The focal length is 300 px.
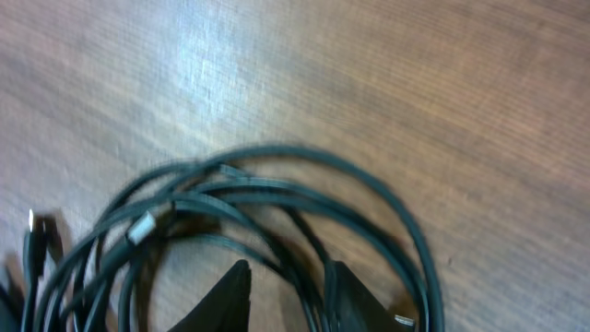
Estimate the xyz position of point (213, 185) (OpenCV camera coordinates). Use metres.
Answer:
(-0.032, 0.008, 0.121)

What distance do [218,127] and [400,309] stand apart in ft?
0.33

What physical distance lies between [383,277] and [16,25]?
20.4cm

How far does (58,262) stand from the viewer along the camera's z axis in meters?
0.13

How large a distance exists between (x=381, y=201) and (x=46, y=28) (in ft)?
0.57

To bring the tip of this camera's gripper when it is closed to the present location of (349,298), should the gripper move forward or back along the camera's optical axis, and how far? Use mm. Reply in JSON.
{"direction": "back", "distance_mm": 27}

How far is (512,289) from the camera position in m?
0.10

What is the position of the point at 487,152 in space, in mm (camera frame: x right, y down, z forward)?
(71, -5, 108)

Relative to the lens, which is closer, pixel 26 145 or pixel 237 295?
pixel 237 295

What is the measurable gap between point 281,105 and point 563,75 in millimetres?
102

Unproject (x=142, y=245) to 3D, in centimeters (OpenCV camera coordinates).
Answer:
(-6.1, 3.3, 12.1)

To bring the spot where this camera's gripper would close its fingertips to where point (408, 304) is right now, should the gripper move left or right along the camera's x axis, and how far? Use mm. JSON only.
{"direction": "right", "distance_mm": 43}

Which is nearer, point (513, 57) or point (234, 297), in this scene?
point (234, 297)

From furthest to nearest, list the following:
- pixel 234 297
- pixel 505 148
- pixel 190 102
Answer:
pixel 190 102 → pixel 505 148 → pixel 234 297

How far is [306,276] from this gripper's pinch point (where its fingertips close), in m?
0.02

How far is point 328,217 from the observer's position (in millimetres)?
115

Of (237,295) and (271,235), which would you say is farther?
(271,235)

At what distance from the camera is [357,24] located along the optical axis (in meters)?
0.12

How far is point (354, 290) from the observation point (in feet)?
0.23

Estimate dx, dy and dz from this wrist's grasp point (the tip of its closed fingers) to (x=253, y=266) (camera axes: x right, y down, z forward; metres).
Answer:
(-0.015, 0.005, 0.023)

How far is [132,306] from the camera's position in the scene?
0.12 m

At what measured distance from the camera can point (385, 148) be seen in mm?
113

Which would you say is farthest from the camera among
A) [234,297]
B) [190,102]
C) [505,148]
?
[190,102]

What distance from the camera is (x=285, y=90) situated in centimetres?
12.1

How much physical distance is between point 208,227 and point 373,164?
0.231ft

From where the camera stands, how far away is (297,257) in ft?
0.38
